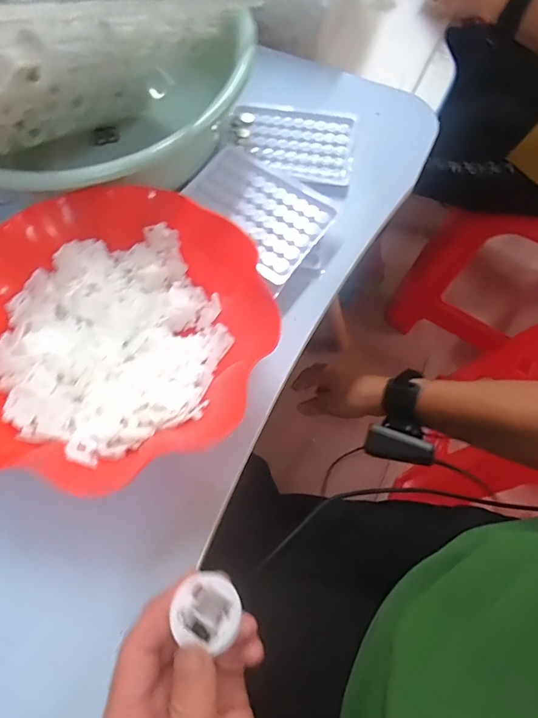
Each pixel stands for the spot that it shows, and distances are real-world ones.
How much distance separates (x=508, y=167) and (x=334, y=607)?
2.120 ft

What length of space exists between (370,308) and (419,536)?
847mm

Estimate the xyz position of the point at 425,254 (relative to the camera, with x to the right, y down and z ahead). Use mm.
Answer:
(312, -209, 895)

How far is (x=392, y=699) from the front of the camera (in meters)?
0.278

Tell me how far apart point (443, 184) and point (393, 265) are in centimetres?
44.3

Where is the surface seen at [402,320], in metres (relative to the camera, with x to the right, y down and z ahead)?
(0.323, -0.093, 1.082)

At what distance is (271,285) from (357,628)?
0.300 meters

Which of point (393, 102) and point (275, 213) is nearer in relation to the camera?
point (275, 213)

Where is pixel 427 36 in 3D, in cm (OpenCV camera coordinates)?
(22.1, -45.0, 62.7)

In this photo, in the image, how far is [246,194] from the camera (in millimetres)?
403

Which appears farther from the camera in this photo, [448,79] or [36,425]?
[448,79]

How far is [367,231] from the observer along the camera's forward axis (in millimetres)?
410

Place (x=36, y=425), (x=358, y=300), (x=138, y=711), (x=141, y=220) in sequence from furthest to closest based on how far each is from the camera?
(x=358, y=300)
(x=141, y=220)
(x=36, y=425)
(x=138, y=711)

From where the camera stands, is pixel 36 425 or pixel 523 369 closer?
pixel 36 425

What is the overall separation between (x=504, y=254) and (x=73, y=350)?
121.3 centimetres

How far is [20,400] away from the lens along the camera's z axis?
0.983ft

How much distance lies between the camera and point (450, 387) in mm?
433

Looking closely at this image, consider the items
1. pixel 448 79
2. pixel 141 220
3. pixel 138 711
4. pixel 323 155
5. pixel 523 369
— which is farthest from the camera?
pixel 523 369

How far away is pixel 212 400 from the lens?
0.313 meters

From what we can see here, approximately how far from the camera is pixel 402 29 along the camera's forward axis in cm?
63.1

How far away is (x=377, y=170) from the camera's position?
43.3cm

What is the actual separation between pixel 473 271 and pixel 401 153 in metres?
0.994

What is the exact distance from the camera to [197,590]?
0.219 m
